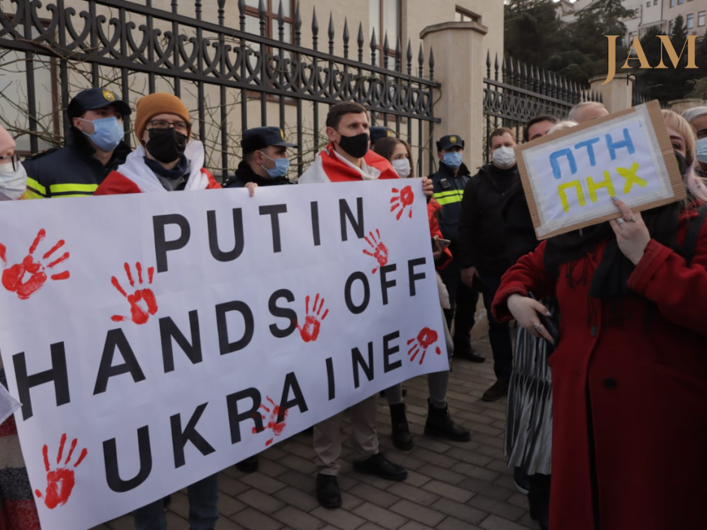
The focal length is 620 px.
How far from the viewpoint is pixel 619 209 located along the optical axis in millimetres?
1875

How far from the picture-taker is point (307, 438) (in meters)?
4.31

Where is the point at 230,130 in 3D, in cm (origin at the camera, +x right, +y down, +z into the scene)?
(-170, -186, 858)

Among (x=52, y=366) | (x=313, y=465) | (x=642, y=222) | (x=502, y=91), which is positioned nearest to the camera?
(x=642, y=222)

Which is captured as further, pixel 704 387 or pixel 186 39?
pixel 186 39

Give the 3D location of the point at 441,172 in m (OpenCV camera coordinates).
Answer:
(0.82, -0.85, 5.73)

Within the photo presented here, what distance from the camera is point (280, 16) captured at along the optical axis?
4803 millimetres

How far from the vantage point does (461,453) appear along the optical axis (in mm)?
3967

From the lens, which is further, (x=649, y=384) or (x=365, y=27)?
(x=365, y=27)

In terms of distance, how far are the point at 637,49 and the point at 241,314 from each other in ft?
45.0

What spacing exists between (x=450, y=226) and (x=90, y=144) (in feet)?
10.6

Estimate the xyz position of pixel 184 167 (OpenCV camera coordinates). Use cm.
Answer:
(-83, -48, 304)

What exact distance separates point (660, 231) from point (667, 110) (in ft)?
1.76

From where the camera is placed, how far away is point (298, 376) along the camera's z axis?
3.03 m

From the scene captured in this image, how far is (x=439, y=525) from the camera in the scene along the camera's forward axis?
10.3 feet

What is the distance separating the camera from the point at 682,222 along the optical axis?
1.92 metres

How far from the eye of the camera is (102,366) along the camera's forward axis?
7.61ft

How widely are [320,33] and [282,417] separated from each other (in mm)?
9529

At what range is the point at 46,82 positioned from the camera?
24.8 feet

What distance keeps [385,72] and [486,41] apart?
11776mm

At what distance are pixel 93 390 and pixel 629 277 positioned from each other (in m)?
1.89

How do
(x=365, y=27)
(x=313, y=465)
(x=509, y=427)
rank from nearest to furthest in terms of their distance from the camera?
(x=509, y=427) → (x=313, y=465) → (x=365, y=27)

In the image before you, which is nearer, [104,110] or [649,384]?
[649,384]
